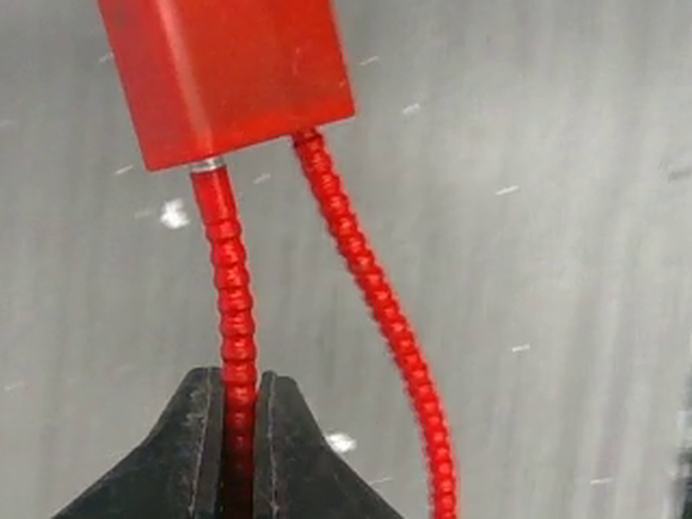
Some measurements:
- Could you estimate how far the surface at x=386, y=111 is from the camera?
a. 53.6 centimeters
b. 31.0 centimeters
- b. 31.0 centimeters
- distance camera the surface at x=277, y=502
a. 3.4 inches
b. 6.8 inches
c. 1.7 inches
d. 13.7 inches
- a. 3.4 inches
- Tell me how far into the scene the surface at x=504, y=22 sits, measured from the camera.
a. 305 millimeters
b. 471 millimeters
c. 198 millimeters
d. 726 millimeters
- a. 305 millimeters
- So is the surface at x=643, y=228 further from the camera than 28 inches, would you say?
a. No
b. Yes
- a. No
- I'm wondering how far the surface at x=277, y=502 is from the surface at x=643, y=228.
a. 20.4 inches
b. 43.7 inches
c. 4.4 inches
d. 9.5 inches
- d. 9.5 inches
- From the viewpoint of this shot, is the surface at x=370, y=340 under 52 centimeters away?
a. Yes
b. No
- a. Yes
